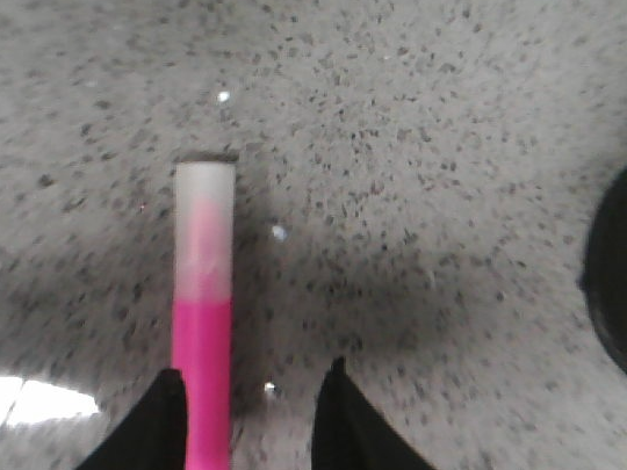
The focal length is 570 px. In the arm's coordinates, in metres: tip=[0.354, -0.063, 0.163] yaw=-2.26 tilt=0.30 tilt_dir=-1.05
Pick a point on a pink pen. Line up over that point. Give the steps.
Pink pen: pixel (204, 185)
Going straight down, the gripper lands at: (236, 363)
Offset right in the image ≈ -0.010 m
Offset up in the image ≈ 0.047 m
Image right, in the arm's axes = (cos(yaw), sin(yaw)) = (cos(-2.26), sin(-2.26)) = (-0.636, -0.772)
Image up, in the arm's axes = (-sin(yaw), cos(yaw)) = (0.772, -0.636)
Move = offset right * image right + offset up * image up = -0.010 * (-0.636, -0.772) + 0.047 * (0.772, -0.636) = (0.043, -0.022) m
Target = tip + move = (0.354, -0.063) + (0.043, -0.022) = (0.397, -0.085) m
Length of the move = sqrt(0.043^2 + (-0.022)^2) = 0.048 m
Lined up to begin with (within 0.02 m)? 0.048 >= 0.02, so no
